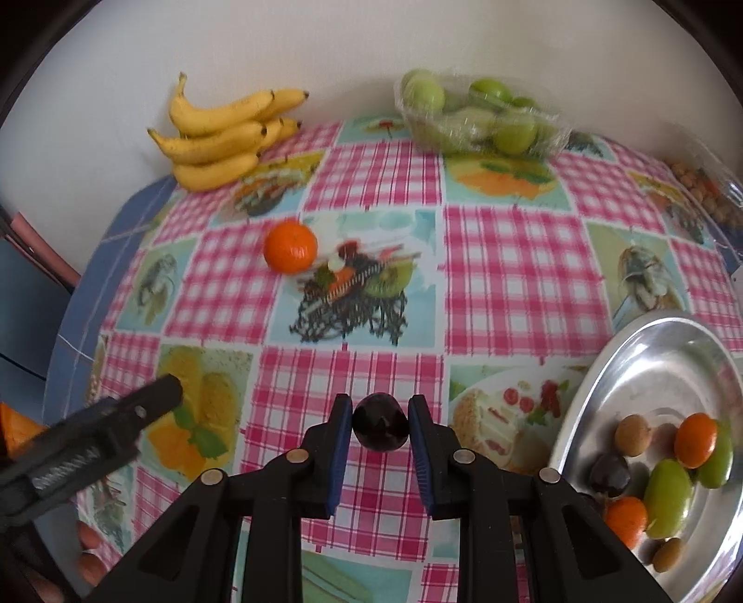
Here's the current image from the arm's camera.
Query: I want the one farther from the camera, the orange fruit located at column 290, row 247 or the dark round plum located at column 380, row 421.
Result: orange fruit
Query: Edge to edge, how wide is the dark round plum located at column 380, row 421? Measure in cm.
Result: 2.2
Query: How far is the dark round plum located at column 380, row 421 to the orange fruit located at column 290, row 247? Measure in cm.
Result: 13.2
